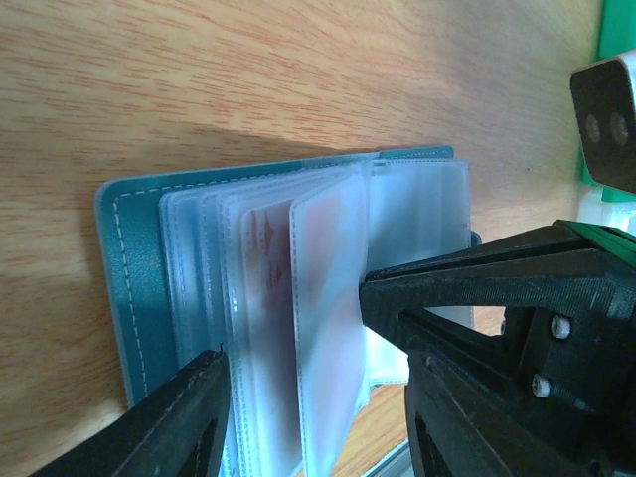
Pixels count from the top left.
- true distance the spot at <345, 196> to the spot at <86, 249>: 7.2cm
- more remote of the spot at <345, 196> and the spot at <225, 364>: the spot at <345, 196>
- the spot at <255, 416> depth from viewpoint: 10.6cm
- point-to-point distance the spot at <255, 416>–the spot at <622, 171>: 13.9cm
- depth at the spot at <622, 171>: 12.7cm
